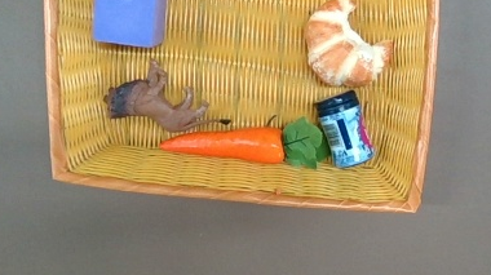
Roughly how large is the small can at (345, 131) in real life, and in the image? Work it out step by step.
Actual size ~ 7.7 cm
Opposite edges: (334, 97), (357, 164)
Apparent size = sqrt((357 - 334)**2 + (164 - 97)**2) = 71 px
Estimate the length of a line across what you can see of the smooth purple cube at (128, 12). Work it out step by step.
Actual size ~ 6.6 cm
Opposite edges: (95, 9), (164, 16)
Apparent size = sqrt((164 - 95)**2 + (16 - 9)**2) = 69 px
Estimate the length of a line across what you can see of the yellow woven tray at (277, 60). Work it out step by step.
Actual size ~ 39.4 cm
Opposite edges: (46, 40), (435, 75)
Apparent size = sqrt((435 - 46)**2 + (75 - 40)**2) = 391 px
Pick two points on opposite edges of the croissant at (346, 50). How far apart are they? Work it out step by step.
Actual size ~ 9.4 cm
Opposite edges: (313, 15), (373, 79)
Apparent size = sqrt((373 - 313)**2 + (79 - 15)**2) = 88 px
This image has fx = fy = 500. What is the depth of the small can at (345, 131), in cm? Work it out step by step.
Distance from the camera = focal length * actual size / apparent size = 500 * 7.7 / 71 = 54.2 cm
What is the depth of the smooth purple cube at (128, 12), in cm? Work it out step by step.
Distance from the camera = focal length * actual size / apparent size = 500 * 6.6 / 69 = 47.8 cm
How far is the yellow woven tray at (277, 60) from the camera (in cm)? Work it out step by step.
Distance from the camera = focal length * actual size / apparent size = 500 * 39.4 / 391 = 50.4 cm
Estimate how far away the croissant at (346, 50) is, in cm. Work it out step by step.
Distance from the camera = focal length * actual size / apparent size = 500 * 9.4 / 88 = 53.4 cm
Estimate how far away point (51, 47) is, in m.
0.49
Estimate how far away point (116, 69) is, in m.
0.56
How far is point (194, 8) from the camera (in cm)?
55.5
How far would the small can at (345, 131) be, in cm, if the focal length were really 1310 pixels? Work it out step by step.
Distance from the camera = focal length * actual size / apparent size = 1310 * 7.7 / 71 = 142.1 cm
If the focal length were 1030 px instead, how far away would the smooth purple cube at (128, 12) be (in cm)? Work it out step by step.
Distance from the camera = focal length * actual size / apparent size = 1030 * 6.6 / 69 = 98.5 cm
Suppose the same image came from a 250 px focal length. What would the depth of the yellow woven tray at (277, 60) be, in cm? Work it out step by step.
Distance from the camera = focal length * actual size / apparent size = 250 * 39.4 / 391 = 25.2 cm
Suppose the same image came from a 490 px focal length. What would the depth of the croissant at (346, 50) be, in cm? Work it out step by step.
Distance from the camera = focal length * actual size / apparent size = 490 * 9.4 / 88 = 52.3 cm
